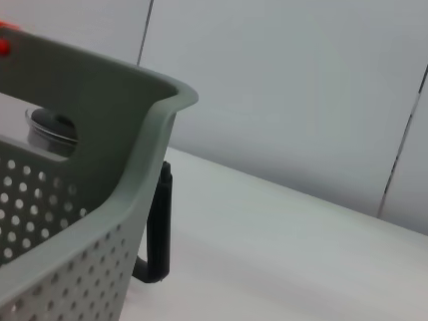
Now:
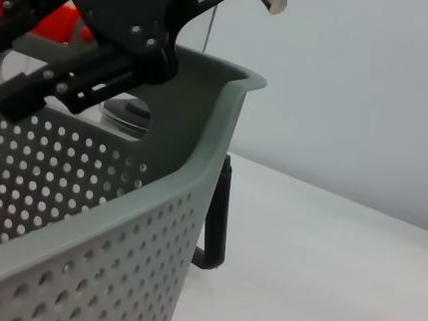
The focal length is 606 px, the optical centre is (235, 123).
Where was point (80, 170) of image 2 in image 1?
[3, 195]
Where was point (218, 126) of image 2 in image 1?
[145, 152]
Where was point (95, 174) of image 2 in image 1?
[20, 198]
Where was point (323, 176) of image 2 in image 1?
[270, 169]
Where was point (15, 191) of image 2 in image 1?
out of view
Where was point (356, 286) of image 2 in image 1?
[306, 284]
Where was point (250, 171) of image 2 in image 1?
[194, 170]
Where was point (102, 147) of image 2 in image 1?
[26, 168]
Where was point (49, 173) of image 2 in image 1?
out of view
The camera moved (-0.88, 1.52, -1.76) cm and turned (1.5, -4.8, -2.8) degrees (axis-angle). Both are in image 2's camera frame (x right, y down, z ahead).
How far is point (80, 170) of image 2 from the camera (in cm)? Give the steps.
Match in image 1: (3, 195)
Lens distortion: small
Corrected for the turn = (3, 195) rotated by (-1.5, 4.8, 2.8) degrees = (55, 199)
Disparity in y = 199 − 170 = 29 px
Pixels from centre = 199 − 123 = 76 px
Depth = (focal length × move down − pixels from centre × move ahead) / disparity = (606 × 1.52 − 76 × (-1.76)) / 29 = (921.12 − (-133.76)) / 29 = 1054.88 / 29 = 36.4 cm
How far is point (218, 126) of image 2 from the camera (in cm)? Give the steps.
Match in image 1: (145, 152)
Lens distortion: small
Corrected for the turn = (145, 152) rotated by (-1.5, 4.8, 2.8) degrees = (195, 164)
Disparity in y = 164 − 126 = 38 px
Pixels from centre = 164 − 123 = 41 px
Depth = (focal length × move down − pixels from centre × move ahead) / disparity = (606 × 1.52 − 41 × (-1.76)) / 38 = (921.12 − (-72.16)) / 38 = 993.28 / 38 = 26.1 cm
